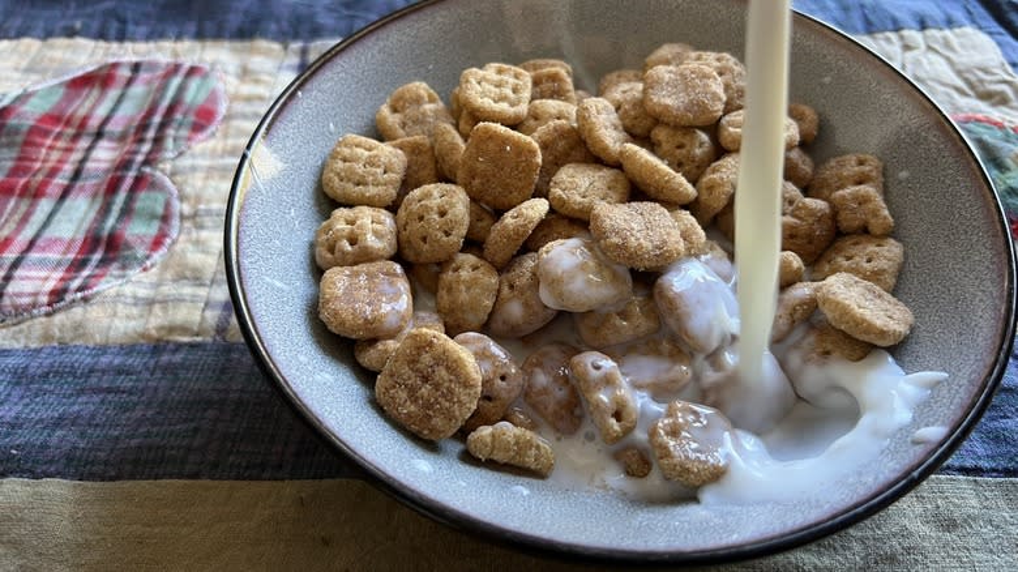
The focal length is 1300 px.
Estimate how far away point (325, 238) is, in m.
0.262
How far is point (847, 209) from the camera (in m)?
0.267
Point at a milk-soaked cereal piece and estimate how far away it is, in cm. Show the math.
Pixel: (430, 384)
Edge pixels: (426, 328), (432, 439)
Size in the image = sqrt((432 - 426)^2 + (439 - 328)^2) = 111 px
True size ≈ 2.0 cm
Distance from the camera = focal length * true size / size in the image = 1300 * 2.0 / 111 = 23.4 cm
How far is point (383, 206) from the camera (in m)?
0.272
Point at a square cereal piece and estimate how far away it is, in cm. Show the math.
Pixel: (499, 166)
Edge pixels: (487, 123), (510, 208)
Size in the image = sqrt((510 - 487)^2 + (208 - 123)^2) = 88 px
True size ≈ 1.8 cm
Distance from the camera = focal length * true size / size in the image = 1300 * 1.8 / 88 = 26.6 cm
